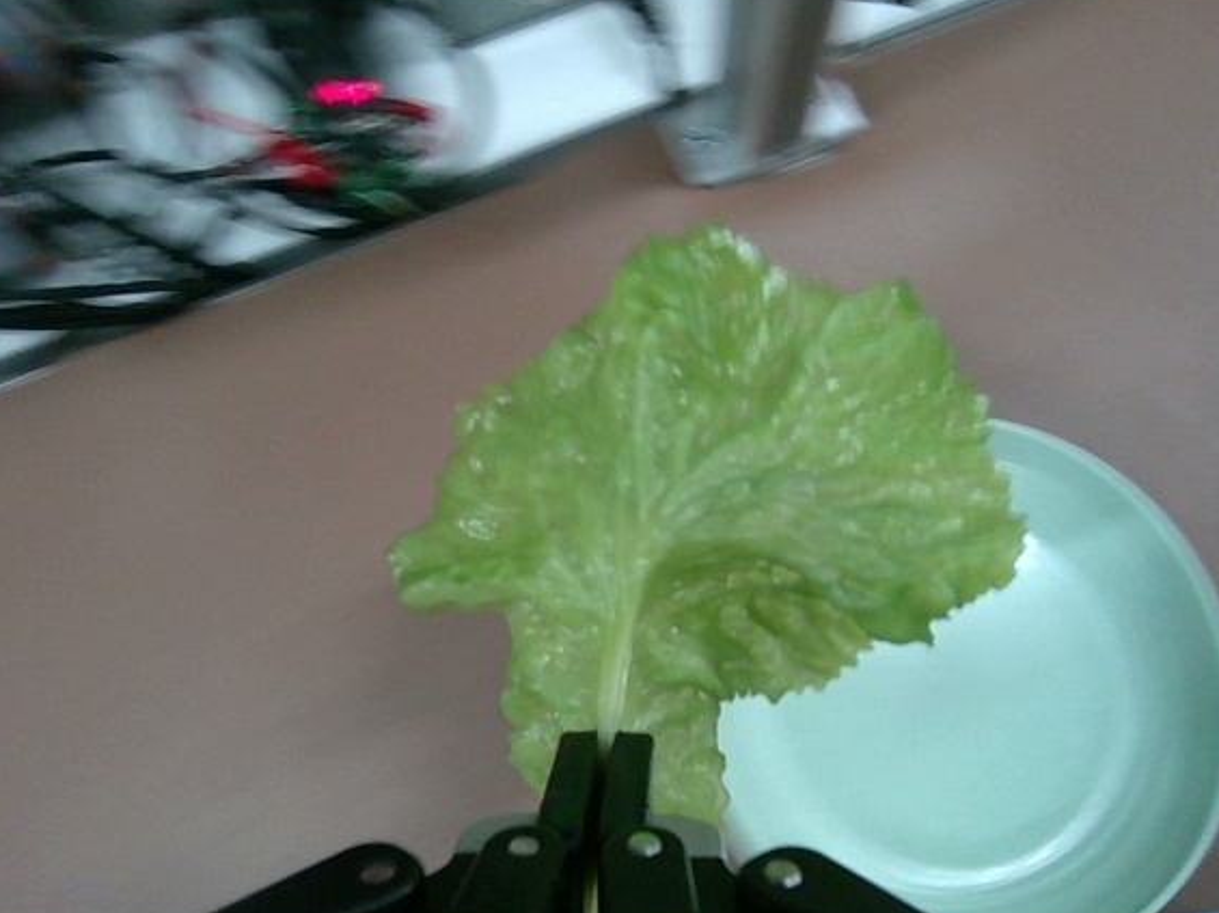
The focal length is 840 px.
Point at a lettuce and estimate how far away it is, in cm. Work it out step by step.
Position in the image: (738, 482)
Opposite edges: (510, 674), (932, 324)
Size in pixels = √((932 − 510)² + (674 − 324)²) = 548 px
Actual size ≈ 13.0 cm
Depth = focal length × actual size / size in pixels = 840 × 13.0 / 548 = 19.9 cm
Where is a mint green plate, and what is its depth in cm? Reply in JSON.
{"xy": [1025, 773], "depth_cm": 30.8}
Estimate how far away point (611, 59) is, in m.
0.393
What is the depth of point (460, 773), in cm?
32.3
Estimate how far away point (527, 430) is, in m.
0.199
